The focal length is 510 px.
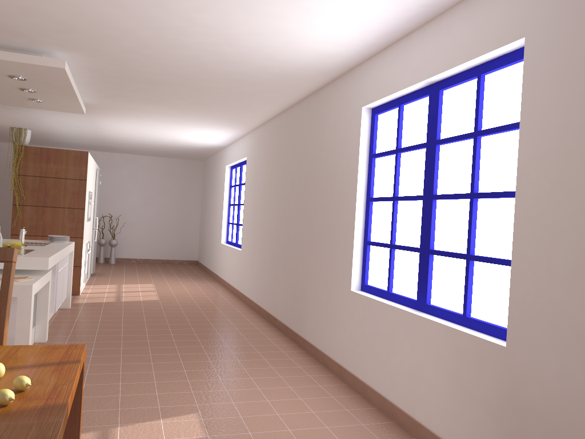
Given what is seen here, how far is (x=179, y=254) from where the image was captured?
39.6 feet

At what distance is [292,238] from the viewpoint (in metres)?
5.41

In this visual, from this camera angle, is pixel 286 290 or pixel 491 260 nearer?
pixel 491 260

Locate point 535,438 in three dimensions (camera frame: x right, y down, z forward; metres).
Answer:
(1.03, 0.93, 2.15)

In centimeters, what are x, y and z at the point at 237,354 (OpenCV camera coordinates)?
(-49, 121, 454)

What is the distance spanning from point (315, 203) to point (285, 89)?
3.83ft

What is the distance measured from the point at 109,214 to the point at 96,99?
6089 mm

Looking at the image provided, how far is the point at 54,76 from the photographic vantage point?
444 centimetres

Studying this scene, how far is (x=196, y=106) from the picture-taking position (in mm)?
5968

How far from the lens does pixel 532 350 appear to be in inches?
86.2

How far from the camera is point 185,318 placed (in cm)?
595

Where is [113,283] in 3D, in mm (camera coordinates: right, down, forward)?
(-2934, 1053, 8301)

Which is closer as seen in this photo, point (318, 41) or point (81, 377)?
point (81, 377)

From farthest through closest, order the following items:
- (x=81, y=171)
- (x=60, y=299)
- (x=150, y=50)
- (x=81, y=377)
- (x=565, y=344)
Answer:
(x=81, y=171)
(x=60, y=299)
(x=150, y=50)
(x=565, y=344)
(x=81, y=377)

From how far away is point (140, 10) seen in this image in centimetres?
321

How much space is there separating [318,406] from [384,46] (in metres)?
2.53

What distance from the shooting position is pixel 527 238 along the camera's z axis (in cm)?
225

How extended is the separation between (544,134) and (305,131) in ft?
10.5

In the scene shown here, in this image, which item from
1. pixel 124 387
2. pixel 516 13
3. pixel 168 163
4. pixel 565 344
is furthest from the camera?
pixel 168 163

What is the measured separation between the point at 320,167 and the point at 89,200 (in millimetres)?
4396

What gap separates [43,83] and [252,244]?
337 centimetres

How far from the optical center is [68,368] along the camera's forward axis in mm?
1553

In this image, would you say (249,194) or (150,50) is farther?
(249,194)
